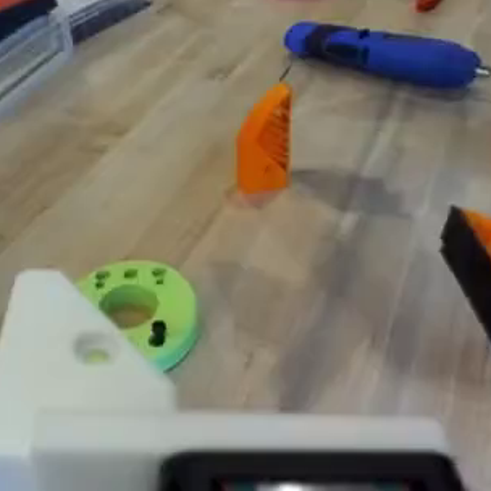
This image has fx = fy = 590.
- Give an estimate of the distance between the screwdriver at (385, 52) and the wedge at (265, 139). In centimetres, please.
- Roughly 23 centimeters
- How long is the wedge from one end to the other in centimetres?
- Roughly 8 centimeters
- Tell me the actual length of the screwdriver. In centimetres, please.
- Roughly 22 centimeters
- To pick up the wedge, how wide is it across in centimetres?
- Roughly 4 centimeters
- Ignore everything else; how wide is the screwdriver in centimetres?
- Roughly 5 centimeters
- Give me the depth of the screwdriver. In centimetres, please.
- Roughly 60 centimeters
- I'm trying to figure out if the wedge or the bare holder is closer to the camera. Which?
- The bare holder
